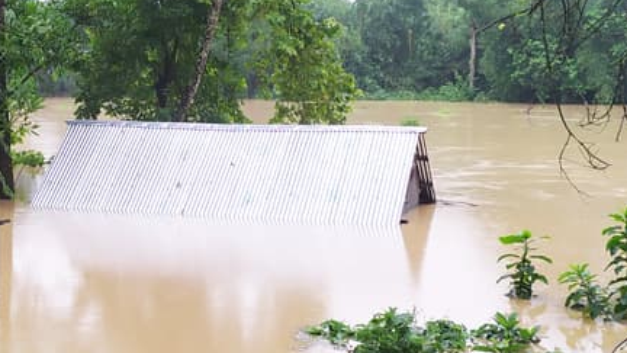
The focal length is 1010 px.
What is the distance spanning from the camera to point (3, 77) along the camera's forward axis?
507 inches

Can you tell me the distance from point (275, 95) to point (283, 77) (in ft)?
2.31

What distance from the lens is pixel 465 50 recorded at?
4033cm

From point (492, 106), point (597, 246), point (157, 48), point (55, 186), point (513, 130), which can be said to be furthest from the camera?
point (492, 106)

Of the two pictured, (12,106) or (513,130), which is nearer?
(12,106)

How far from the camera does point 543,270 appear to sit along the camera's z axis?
932 centimetres

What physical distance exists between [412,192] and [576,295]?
5085mm

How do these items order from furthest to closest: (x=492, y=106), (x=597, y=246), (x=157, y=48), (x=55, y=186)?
1. (x=492, y=106)
2. (x=157, y=48)
3. (x=55, y=186)
4. (x=597, y=246)

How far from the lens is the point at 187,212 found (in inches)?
463

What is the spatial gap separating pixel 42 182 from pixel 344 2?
3212cm

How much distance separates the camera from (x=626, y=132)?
2247 cm

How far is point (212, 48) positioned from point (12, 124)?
386 centimetres

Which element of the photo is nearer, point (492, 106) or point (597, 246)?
point (597, 246)

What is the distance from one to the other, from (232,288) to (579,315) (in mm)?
2731

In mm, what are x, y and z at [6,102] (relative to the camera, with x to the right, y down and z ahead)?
(-4024, -977, 12917)

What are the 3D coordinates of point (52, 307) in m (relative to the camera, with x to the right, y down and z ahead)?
(-2.05, 1.03, 7.72)

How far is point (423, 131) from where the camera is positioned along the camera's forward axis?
12.3 meters

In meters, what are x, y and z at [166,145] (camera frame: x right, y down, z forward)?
(-1.91, -0.39, 12.90)

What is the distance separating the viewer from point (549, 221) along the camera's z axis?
12.1 metres

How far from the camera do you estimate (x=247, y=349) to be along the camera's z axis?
669 cm

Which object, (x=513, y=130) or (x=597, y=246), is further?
(x=513, y=130)

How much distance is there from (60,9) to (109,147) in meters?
2.70

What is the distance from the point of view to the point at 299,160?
12.2 metres
